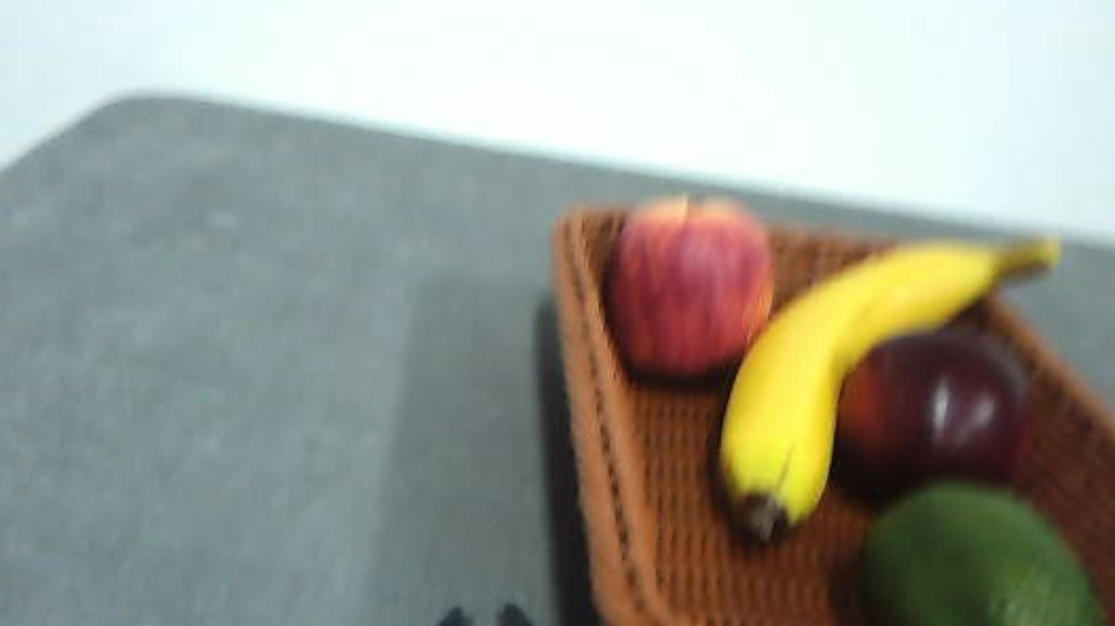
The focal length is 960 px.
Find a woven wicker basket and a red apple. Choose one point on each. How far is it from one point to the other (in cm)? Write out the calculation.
Woven wicker basket: at (640, 510), depth ≈ 25.8 cm
Red apple: at (692, 284), depth ≈ 38.0 cm
Gap across the image ≈ 8.6 cm
Depth gap = 38.0 - 25.8 = 12.2 cm
Straight-line distance = √(gap across the image² + depth gap²) = √(8.6² + 12.2²) = 14.9 cm
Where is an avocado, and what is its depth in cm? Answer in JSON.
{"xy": [982, 588], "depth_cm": 25.3}
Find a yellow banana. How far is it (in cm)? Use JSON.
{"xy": [824, 371], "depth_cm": 36.1}
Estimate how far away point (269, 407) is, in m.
0.378
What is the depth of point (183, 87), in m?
0.698
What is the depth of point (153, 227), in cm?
50.6
